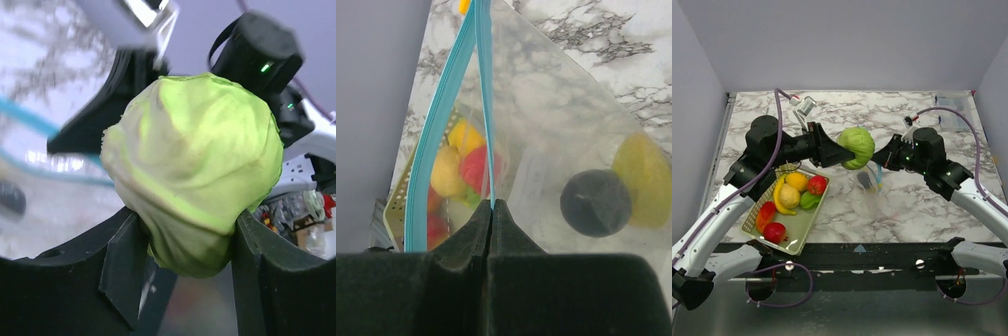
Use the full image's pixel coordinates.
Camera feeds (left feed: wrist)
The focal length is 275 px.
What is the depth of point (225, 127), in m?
0.103
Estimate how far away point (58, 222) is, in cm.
45.8
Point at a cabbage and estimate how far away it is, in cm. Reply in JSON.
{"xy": [194, 164], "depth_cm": 10.0}
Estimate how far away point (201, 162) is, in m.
0.101
